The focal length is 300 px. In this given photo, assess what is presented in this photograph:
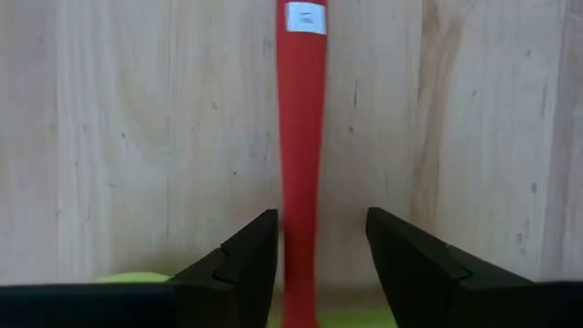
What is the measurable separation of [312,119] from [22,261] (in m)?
0.118

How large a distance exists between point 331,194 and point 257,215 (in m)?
0.028

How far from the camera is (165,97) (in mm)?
98

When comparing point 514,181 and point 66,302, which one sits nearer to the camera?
point 66,302

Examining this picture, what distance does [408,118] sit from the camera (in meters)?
0.102

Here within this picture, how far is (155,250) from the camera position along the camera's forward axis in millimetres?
103

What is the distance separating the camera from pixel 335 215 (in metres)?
0.108

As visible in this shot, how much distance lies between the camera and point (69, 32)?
9.9 centimetres

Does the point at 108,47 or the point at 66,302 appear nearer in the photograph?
the point at 66,302

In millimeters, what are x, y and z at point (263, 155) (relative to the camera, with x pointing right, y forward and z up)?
(-11, 104, 4)

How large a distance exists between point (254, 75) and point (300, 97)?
0.064 feet

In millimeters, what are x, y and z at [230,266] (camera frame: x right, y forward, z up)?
(-14, 64, -22)

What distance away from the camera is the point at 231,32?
9.9cm

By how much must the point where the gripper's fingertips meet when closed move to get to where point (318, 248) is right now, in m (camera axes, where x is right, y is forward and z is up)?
(-0.001, 0.000, -0.011)

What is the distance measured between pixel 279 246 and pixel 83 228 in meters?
0.070

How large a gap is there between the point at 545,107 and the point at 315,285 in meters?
0.101

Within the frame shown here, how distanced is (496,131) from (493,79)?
0.058 ft

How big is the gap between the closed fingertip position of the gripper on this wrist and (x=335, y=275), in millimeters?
22

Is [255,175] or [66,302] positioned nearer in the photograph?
[66,302]

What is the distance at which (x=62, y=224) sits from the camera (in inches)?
4.12

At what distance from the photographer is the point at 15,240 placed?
0.107 m

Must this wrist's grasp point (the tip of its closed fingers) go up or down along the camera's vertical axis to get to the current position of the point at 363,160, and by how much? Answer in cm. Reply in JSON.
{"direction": "up", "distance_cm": 2.1}

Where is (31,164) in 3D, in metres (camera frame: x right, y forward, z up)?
(-0.094, 0.104, 0.001)

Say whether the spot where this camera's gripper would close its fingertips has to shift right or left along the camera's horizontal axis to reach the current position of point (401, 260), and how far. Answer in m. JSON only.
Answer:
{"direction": "right", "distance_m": 0.019}

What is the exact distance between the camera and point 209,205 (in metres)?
0.103
